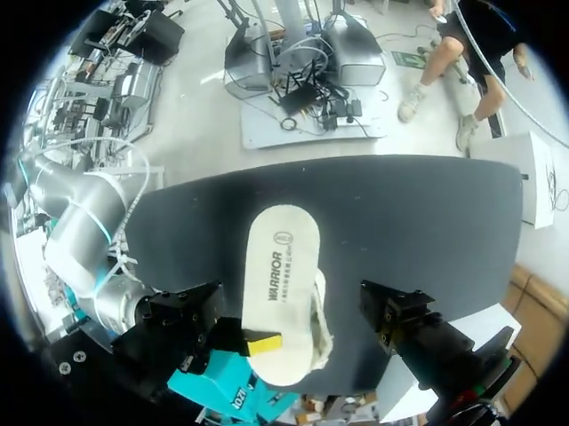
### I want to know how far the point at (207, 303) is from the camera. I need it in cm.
Roughly 7.9 cm

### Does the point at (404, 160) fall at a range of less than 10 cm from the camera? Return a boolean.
False

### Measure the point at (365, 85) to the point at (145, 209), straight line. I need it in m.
Roughly 1.116 m

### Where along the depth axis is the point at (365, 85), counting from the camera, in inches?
Roughly 30.0 in

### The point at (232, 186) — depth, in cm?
Roughly 32.9 cm

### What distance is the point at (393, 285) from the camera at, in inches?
Roughly 11.8 in

